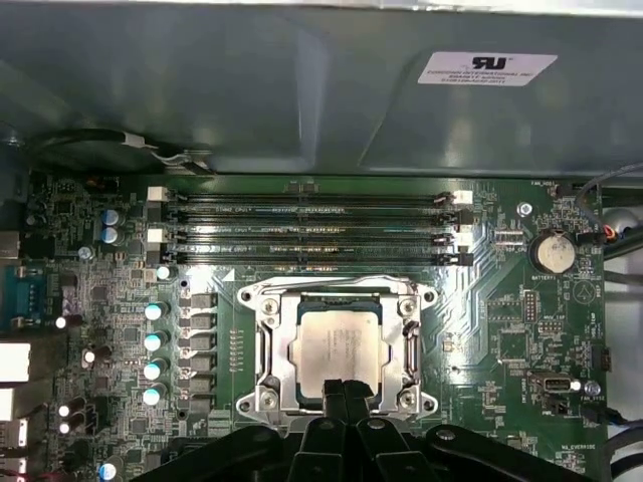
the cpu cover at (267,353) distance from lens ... 0.199 metres
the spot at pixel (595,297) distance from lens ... 0.211 metres
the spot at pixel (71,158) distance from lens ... 0.177 metres
